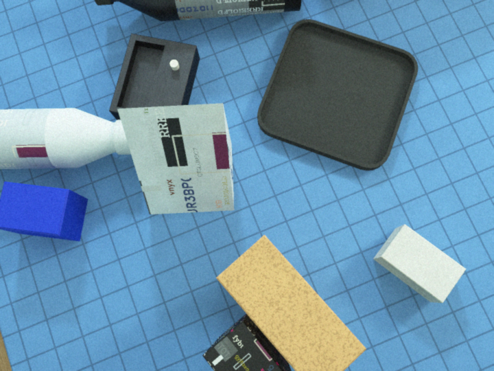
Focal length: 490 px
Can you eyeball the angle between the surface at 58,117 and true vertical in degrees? 64
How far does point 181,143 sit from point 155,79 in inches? 4
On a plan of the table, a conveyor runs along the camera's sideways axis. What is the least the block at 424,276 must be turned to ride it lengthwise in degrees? 38
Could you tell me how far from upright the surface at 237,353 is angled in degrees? 90
